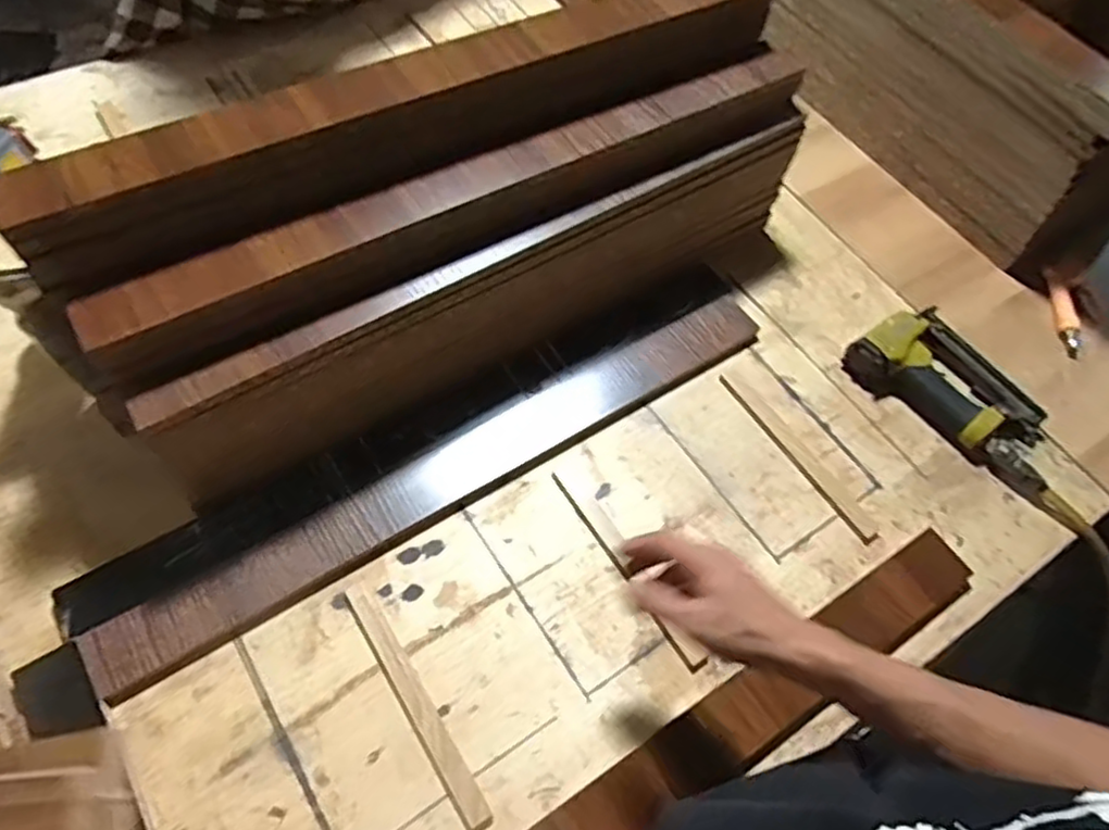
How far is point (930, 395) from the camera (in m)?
0.819
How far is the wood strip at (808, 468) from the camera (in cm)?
80.5
